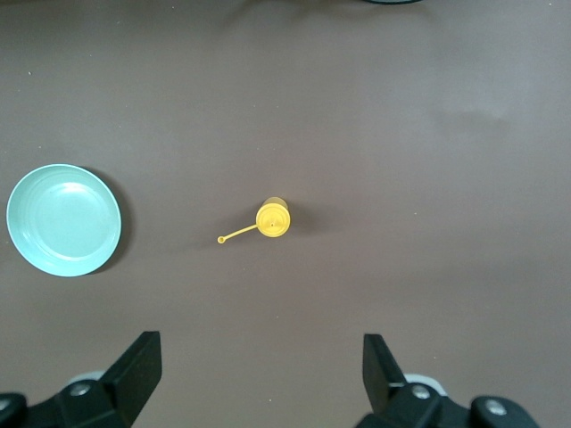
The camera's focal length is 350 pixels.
Input: If I'm looking through this camera, how far away is the spot at pixel (264, 357)?
Output: about 66 cm
Input: What depth would a depth sensor at the camera report for the yellow bottle at (272, 220)?
Output: about 47 cm
Input: If I drew a straight line from the spot at pixel (414, 35) to the yellow bottle at (272, 220), how long would it be?
Output: about 41 cm
Input: From the camera, how far is the spot at pixel (3, 294)?
Output: about 64 cm
Input: Depth reading at the spot at pixel (414, 35)?
Output: about 59 cm
Input: Along the viewing direction, how far away is the spot at pixel (385, 211)?
Output: about 62 cm
